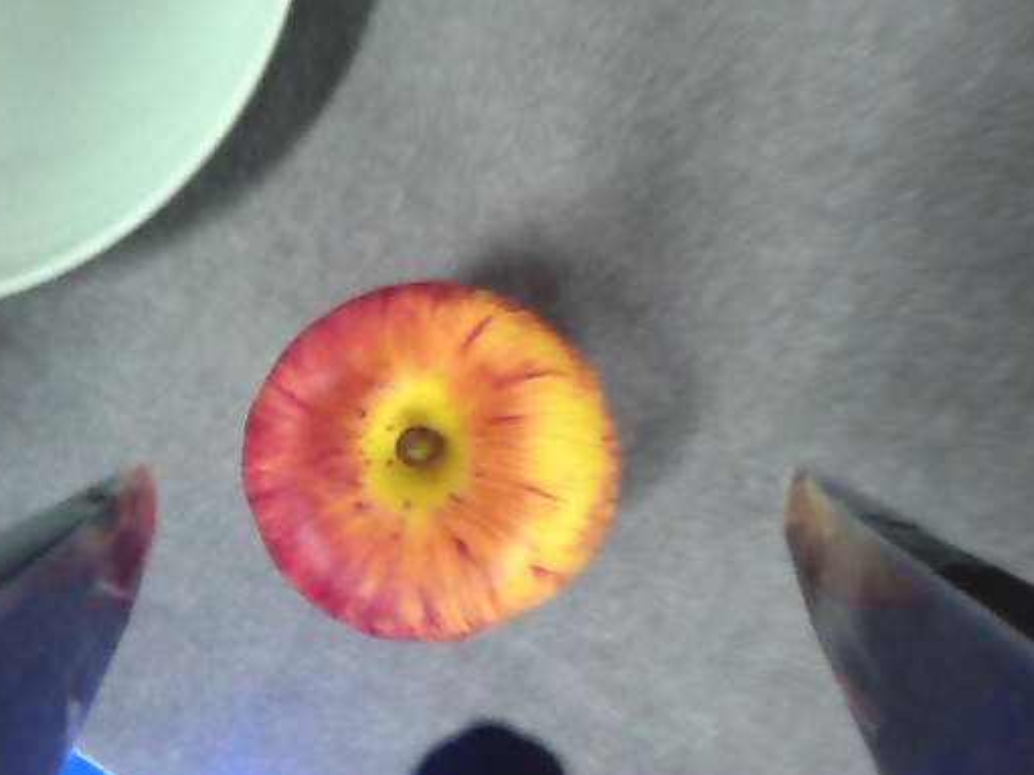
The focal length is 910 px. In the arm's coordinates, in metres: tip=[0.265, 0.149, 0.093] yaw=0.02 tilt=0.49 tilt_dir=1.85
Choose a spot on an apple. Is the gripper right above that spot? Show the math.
Apple: pixel (429, 462)
Going straight down, the gripper lands at: (491, 479)
Gap right in the picture ≈ -0.012 m
Gap up in the picture ≈ 0.002 m
Picture right, in the arm's axes = (cos(yaw), sin(yaw)) = (cos(0.02), sin(0.02)) = (1.000, 0.020)
Picture up, in the arm's axes = (-sin(yaw), cos(yaw)) = (-0.020, 1.000)
Move = gap right × picture right + gap up × picture up = -0.012 × (1.000, 0.020) + 0.002 × (-0.020, 1.000) = (-0.012, 0.002) m
New position = tip + move = (0.265, 0.149) + (-0.012, 0.002) = (0.253, 0.151) m
Distance to move = √((-0.012)² + 0.002²) = 0.012 m
Lined up (within 0.02 m)? 0.012 < 0.02, so yes
